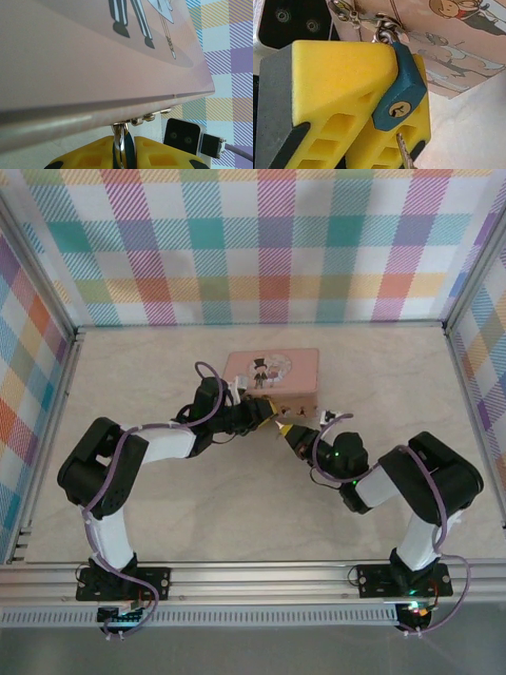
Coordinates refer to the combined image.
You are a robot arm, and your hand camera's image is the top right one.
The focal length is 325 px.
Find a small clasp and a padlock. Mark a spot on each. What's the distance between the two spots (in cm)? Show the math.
Small clasp: pixel (372, 20), depth ≈ 13.7 cm
Padlock: pixel (401, 96), depth ≈ 11.2 cm
Gap in the image plane ≈ 3.3 cm
Depth gap = 13.7 − 11.2 = 2.5 cm
Straight-line distance = √(gap in the image plane² + depth gap²) = √(3.3² + 2.5²) = 4.1 cm
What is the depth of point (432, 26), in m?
0.124
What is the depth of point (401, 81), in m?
0.112
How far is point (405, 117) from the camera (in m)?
0.120
